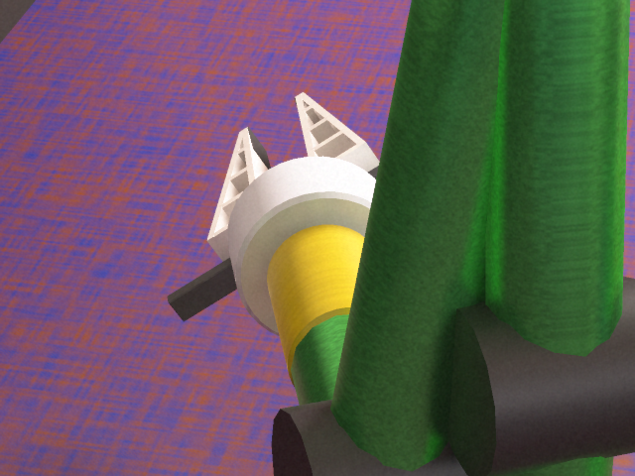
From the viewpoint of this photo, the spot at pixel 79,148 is 118.9 centimeters away.
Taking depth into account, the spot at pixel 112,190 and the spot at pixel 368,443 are 48.2 centimeters apart.
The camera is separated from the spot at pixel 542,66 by 61.9 centimeters.
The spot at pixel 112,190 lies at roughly 114.8 centimeters from the camera.
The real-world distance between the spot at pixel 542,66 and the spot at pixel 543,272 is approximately 6.4 centimeters.
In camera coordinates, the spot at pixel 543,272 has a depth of 64.5 centimeters.
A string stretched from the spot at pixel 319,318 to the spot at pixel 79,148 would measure 44.4 centimeters.
